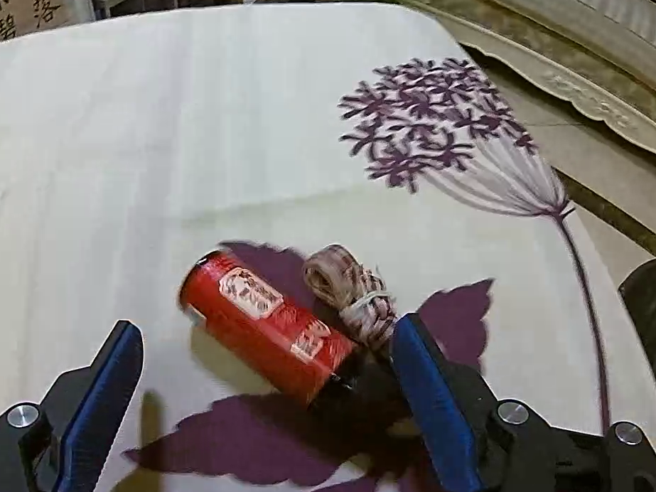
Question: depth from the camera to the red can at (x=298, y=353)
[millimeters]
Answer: 112 mm

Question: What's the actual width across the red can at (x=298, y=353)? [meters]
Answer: 0.022 m

